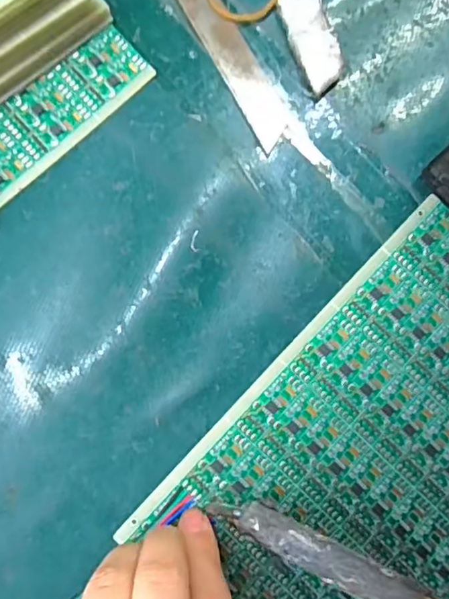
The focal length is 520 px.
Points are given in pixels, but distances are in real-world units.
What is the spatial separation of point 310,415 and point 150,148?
13.3cm

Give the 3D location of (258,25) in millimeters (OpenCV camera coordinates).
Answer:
(15, -125, 231)

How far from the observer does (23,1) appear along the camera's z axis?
0.654ft

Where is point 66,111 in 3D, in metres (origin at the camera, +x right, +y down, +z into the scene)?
(-0.069, -0.082, 0.228)

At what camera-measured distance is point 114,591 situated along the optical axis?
162 millimetres

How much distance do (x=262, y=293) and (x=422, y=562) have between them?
128mm

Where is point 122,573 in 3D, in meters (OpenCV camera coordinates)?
(-0.031, 0.085, 0.166)

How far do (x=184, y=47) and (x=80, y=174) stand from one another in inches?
2.90

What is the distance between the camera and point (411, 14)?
230 millimetres

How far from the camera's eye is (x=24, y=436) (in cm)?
22.3

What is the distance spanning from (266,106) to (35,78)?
102 millimetres

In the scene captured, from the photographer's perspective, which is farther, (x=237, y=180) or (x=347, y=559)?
(x=237, y=180)

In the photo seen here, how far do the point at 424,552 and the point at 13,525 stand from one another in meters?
0.168

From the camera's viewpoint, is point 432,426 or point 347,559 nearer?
point 347,559

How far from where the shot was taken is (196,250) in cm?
22.1

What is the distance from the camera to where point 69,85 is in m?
0.228

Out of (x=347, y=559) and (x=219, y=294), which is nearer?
(x=347, y=559)

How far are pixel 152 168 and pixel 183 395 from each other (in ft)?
0.321

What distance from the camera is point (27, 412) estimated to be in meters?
0.223

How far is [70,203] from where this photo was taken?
8.91 inches

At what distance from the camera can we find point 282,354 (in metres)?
0.219
